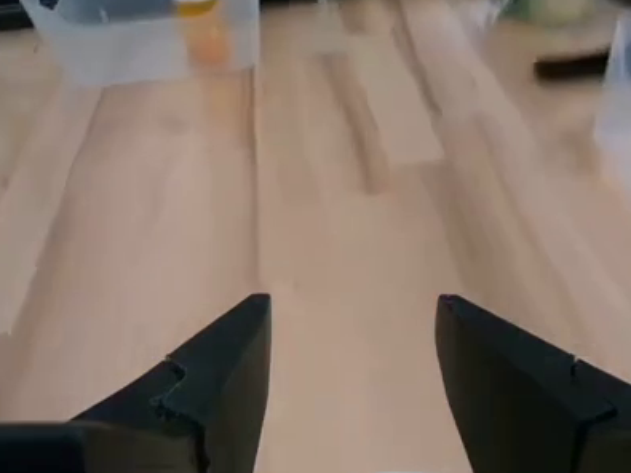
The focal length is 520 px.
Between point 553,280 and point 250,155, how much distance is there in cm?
21.9

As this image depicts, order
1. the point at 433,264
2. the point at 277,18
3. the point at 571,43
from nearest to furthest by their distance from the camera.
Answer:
the point at 433,264 < the point at 571,43 < the point at 277,18

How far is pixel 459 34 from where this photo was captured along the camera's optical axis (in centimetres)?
49.2

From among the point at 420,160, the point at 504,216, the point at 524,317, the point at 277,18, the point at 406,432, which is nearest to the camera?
the point at 406,432

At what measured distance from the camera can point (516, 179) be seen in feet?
1.14

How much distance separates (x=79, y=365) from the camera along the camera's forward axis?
0.886 feet

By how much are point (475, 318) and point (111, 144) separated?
37.4cm

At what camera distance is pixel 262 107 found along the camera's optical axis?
0.42m

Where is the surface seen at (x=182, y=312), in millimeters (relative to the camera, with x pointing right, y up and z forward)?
(-74, -42, 289)

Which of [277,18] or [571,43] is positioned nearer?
[571,43]

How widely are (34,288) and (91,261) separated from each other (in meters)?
0.04

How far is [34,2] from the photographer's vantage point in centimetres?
41.9

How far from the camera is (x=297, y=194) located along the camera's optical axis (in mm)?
350

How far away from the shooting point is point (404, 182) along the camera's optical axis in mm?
352

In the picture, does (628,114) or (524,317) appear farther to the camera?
(628,114)

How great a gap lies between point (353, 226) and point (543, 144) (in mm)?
159

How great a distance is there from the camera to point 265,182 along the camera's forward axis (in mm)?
360

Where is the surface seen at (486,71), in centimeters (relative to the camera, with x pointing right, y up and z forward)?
(14.7, 14.2, 44.3)

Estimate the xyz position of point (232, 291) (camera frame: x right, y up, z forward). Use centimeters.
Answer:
(-4.7, -3.1, 29.7)

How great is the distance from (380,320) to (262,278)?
0.07 m

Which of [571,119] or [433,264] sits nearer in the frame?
[433,264]

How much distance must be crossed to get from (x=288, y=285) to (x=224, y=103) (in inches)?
8.05

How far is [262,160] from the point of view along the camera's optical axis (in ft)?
1.24
